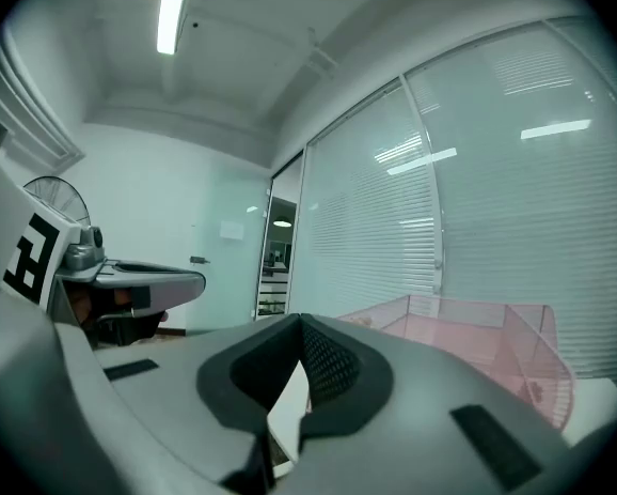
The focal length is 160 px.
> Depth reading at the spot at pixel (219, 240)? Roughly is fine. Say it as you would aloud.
One hundred eighty-four centimetres
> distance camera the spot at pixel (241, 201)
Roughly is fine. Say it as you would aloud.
Two hundred two centimetres
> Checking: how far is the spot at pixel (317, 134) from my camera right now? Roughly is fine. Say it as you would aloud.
One hundred thirty-three centimetres
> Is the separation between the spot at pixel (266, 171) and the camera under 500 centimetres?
Yep
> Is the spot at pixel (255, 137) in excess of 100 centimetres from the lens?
Yep
